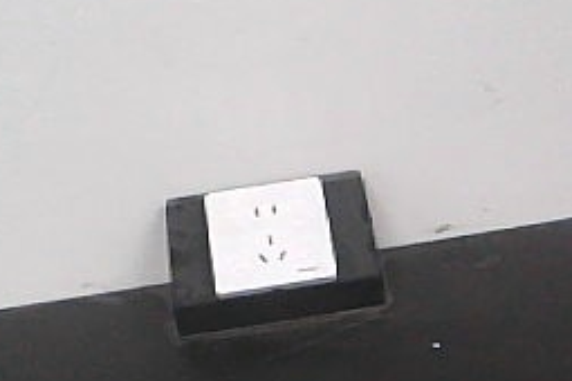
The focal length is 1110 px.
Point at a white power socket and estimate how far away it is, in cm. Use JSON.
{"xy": [268, 231], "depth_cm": 77.5}
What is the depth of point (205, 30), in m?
0.75
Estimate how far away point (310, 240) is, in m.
0.77
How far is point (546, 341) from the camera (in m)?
0.70
